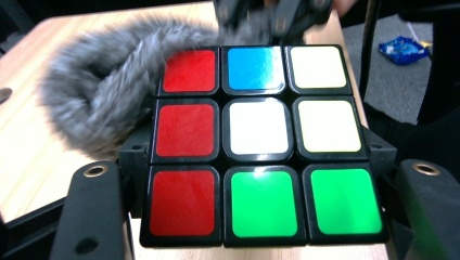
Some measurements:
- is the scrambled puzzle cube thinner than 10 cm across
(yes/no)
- Yes.
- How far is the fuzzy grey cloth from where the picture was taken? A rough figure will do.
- 10 cm.
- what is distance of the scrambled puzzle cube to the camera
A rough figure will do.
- 7 cm.
